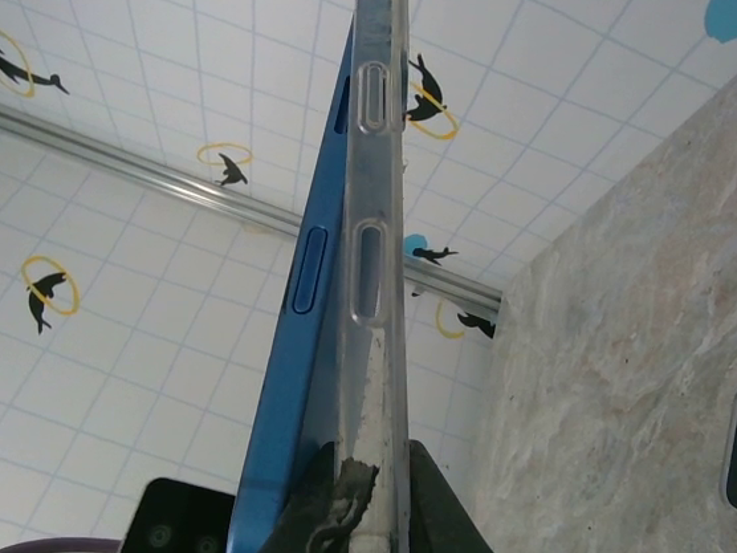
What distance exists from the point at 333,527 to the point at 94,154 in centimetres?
92.0

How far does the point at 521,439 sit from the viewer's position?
1.908 feet

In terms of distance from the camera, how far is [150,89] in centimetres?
70.4

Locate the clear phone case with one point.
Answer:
(377, 227)

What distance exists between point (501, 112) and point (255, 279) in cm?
46.3

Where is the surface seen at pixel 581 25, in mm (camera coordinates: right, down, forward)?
(189, -223, 462)

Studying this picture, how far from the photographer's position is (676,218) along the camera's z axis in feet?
1.461

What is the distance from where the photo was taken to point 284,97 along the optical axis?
64.7 cm

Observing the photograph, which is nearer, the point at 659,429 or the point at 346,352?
the point at 346,352

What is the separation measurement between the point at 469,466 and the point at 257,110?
1.814ft

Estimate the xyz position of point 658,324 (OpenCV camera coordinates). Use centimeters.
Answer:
(23.4, 3.9, 41.8)

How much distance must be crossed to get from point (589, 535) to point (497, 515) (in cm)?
17.9

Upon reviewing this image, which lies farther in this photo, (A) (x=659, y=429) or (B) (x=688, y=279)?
(B) (x=688, y=279)

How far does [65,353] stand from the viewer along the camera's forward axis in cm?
73.3

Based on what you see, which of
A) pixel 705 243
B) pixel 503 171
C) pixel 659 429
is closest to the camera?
pixel 659 429

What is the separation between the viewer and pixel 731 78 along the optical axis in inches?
17.79

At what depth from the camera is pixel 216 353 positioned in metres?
0.779

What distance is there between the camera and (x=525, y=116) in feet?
1.851
